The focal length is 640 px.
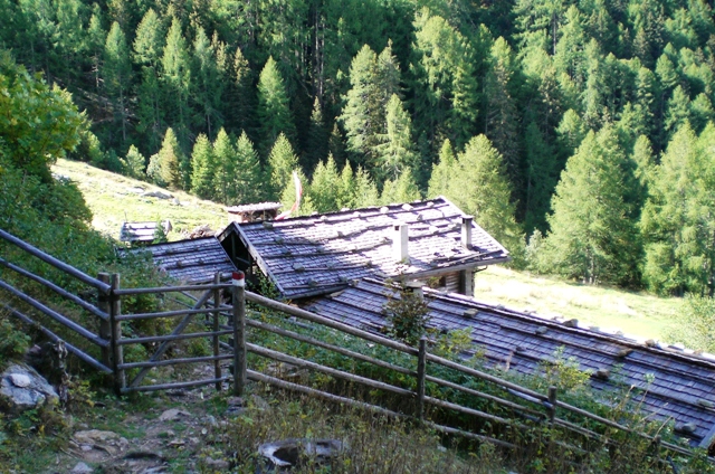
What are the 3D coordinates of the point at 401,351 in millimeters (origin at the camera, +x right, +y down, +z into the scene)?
(505, 1311, 7305)

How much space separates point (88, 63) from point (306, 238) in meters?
63.5

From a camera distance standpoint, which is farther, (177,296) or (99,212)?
(99,212)

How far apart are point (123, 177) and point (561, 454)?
47.0 m

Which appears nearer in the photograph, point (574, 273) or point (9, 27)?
point (574, 273)

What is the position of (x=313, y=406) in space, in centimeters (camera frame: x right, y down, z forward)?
(-42, 162, 610)

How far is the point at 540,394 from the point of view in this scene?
759cm

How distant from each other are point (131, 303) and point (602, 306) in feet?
102

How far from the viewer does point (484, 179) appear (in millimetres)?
48562

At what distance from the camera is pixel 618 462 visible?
6.60 m

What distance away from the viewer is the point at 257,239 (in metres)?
16.0

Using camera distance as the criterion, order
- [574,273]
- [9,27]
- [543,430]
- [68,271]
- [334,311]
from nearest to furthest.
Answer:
[68,271], [543,430], [334,311], [574,273], [9,27]

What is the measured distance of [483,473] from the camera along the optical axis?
5.19 metres

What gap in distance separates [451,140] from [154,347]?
221 feet

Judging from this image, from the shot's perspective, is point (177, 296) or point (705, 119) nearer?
point (177, 296)

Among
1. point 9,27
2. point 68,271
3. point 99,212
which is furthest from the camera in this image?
point 9,27

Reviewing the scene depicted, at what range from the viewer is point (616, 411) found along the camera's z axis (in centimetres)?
784

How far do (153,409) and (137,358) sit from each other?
3.10 ft

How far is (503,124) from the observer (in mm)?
72250

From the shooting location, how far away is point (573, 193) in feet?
160

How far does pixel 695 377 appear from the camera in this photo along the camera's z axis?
9.66 m

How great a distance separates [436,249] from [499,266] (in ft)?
91.0

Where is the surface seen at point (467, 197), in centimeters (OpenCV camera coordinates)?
(834, -300, 4831)
